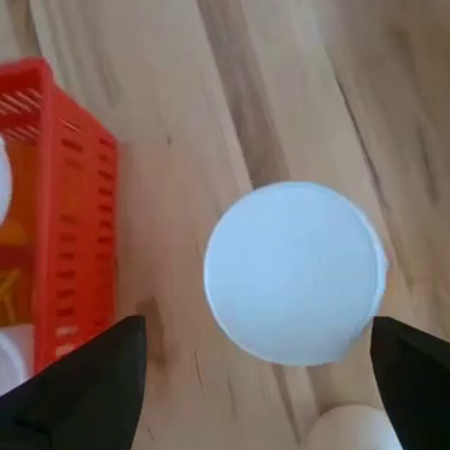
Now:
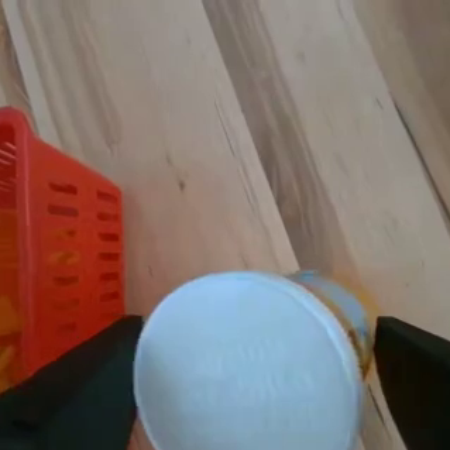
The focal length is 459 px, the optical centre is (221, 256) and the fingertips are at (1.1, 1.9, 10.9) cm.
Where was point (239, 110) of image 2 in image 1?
[218, 80]
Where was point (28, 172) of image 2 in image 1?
[50, 109]
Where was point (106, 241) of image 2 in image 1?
[104, 179]
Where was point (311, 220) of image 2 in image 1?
[269, 171]
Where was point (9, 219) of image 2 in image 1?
[29, 149]
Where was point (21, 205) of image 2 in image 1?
[43, 133]
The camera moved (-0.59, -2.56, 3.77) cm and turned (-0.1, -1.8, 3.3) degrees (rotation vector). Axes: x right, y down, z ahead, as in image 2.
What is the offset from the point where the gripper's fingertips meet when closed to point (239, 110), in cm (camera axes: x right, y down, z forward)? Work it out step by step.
Same point in image 1: (218, 80)
Lens distortion: small
Without the rotation = (218, 80) rotated by (0.1, 1.8, -3.3) degrees = (222, 79)
Shift in y = 79 − 110 = -31 px
Pixels from centre = 79 − 256 = -177 px
Depth = (focal length × move down − pixels from centre × move ahead) / shift = (459 × (-2.56) − (-177) × 3.77) / (-31) = (-1175.04 − (-667.29)) / (-31) = -507.75 / (-31) = 16.4 cm
Right of the camera = (x − centre x) × depth / focal length = (239 − 221) × 16.4 / 459 = 0.6 cm
Down from the camera = (y − centre y) × depth / focal length = (110 − 256) × 16.4 / 459 = -5.2 cm
From the fingertips = (right, down, depth) − fingertips = (0.6, -5.2, 16.4) − (1.1, 1.9, 10.9) = (-0.5, -7.1, 5.5) cm
Is that point where the fingertips would close? no
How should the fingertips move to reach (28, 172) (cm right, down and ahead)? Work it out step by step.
Same point in image 1: (50, 109)
Lens distortion: small
Without the rotation = (50, 109) rotated by (0.1, 1.8, -3.3) degrees = (58, 119)
Shift in y = 119 − 172 = -53 px
Pixels from centre = 119 − 256 = -137 px
Depth = (focal length × move down − pixels from centre × move ahead) / shift = (459 × (-2.56) − (-137) × 3.77) / (-53) = (-1175.04 − (-516.49)) / (-53) = -658.55 / (-53) = 12.4 cm
Right of the camera = (x − centre x) × depth / focal length = (28 − 221) × 12.4 / 459 = -5.2 cm
Down from the camera = (y − centre y) × depth / focal length = (172 − 256) × 12.4 / 459 = -2.3 cm
From the fingertips = (right, down, depth) − fingertips = (-5.2, -2.3, 12.4) − (1.1, 1.9, 10.9) = (-6.3, -4.2, 1.5) cm
Is that point where the fingertips would close? no
